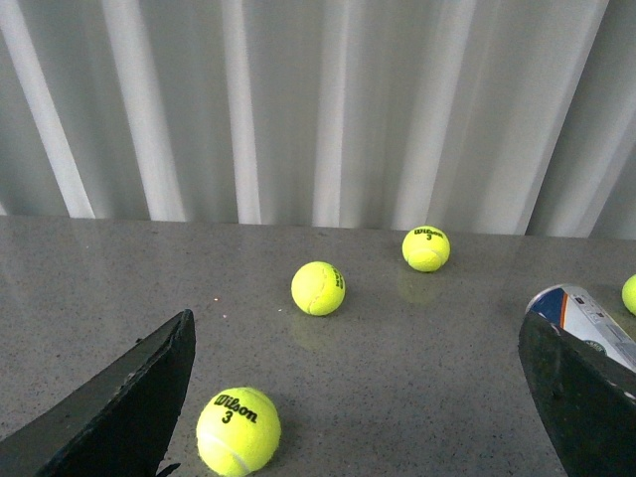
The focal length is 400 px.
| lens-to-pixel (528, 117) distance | 61.2 cm. |
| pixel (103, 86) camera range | 59.9 cm. |
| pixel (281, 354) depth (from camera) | 45.0 cm. |
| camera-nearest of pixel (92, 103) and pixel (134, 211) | Pixel (92, 103). |
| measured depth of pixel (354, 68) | 55.9 cm. |
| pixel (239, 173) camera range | 65.8 cm. |
